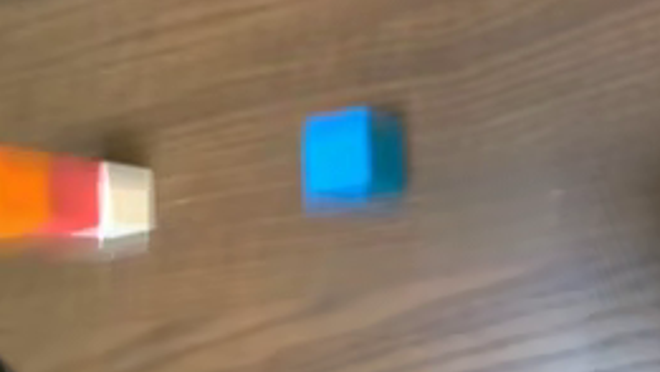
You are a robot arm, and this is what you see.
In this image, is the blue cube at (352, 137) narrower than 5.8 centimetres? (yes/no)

Yes.

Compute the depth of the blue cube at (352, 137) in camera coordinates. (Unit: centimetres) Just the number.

27.6

